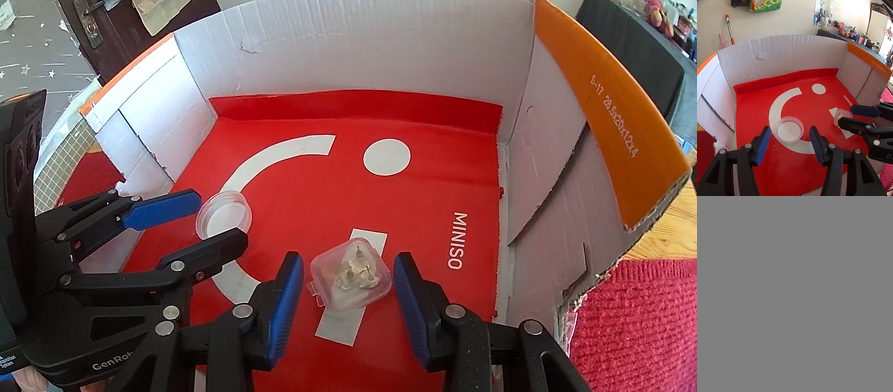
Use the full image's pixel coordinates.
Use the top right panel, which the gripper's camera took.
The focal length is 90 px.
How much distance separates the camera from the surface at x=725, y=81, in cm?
13.2 centimetres
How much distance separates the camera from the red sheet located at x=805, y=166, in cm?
9.8 centimetres
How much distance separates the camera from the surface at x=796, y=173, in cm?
9.0 centimetres
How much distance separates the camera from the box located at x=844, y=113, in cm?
14.3 centimetres
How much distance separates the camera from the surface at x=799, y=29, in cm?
97.7 centimetres
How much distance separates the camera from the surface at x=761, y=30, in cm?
83.5 centimetres
